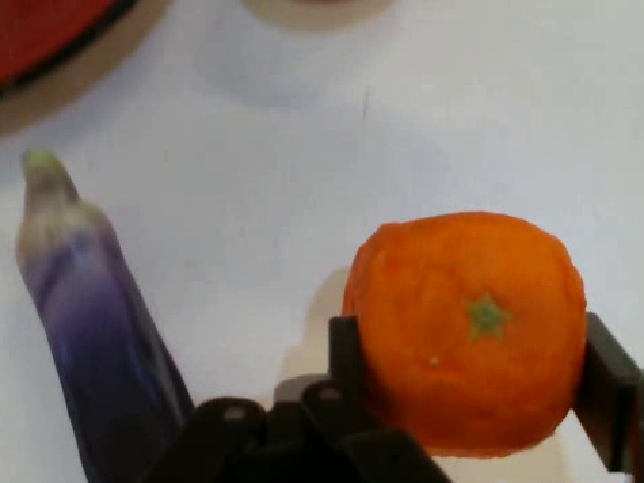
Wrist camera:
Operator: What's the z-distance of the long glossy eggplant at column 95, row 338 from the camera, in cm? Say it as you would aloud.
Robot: twenty-two centimetres
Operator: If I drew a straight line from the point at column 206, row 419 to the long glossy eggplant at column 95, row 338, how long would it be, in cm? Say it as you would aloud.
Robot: ten centimetres
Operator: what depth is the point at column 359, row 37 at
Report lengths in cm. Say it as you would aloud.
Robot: twenty-nine centimetres
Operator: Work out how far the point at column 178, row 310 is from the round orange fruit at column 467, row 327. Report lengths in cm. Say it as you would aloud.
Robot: fourteen centimetres
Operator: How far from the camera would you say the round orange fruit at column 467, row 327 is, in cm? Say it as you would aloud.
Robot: fifteen centimetres
